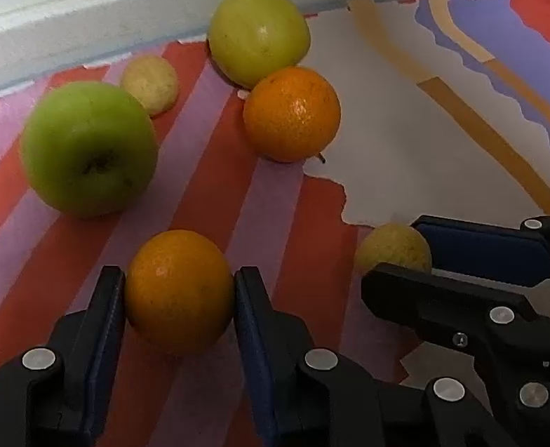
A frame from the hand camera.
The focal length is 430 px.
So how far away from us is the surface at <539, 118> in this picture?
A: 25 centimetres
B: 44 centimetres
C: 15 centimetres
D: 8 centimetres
A
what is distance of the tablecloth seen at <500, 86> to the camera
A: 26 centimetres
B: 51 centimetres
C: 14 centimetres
A
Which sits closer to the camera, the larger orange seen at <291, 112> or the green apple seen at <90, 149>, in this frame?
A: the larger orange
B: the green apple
B
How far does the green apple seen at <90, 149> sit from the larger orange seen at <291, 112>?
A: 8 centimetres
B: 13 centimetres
A
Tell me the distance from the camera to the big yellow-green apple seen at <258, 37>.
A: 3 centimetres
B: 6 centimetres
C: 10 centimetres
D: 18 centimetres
D
